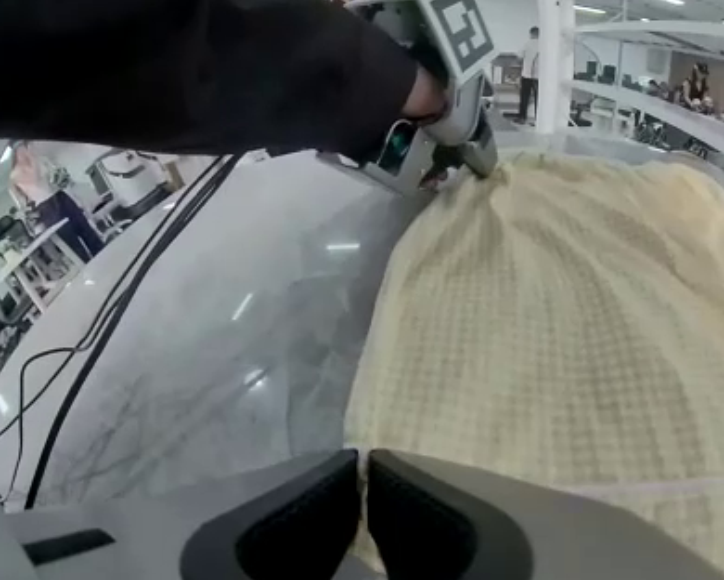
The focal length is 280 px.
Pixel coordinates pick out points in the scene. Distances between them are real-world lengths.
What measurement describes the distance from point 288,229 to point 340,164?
13.4 cm

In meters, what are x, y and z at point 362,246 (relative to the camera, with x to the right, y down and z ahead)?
(0.001, -0.040, 0.256)

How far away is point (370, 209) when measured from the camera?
0.307 m

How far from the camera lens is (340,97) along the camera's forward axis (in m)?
0.136

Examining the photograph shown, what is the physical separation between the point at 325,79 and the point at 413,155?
3.62 inches

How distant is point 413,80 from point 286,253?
18.6 centimetres

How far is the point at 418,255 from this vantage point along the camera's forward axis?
20.9 cm

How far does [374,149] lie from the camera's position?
0.189 meters

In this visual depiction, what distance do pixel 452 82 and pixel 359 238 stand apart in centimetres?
15.2

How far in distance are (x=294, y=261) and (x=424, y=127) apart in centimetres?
16.0

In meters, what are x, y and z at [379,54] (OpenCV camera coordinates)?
(0.009, -0.134, 0.136)

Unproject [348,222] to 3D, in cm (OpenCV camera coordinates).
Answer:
(-1.5, -7.2, 29.4)

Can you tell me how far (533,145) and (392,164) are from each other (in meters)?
0.358

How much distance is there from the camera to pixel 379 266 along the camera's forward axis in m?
0.231

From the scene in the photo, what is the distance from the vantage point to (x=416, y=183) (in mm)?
211

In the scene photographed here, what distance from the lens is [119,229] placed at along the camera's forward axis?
3.120m

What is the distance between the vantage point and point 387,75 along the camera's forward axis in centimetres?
14.5

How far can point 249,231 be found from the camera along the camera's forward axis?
331 mm
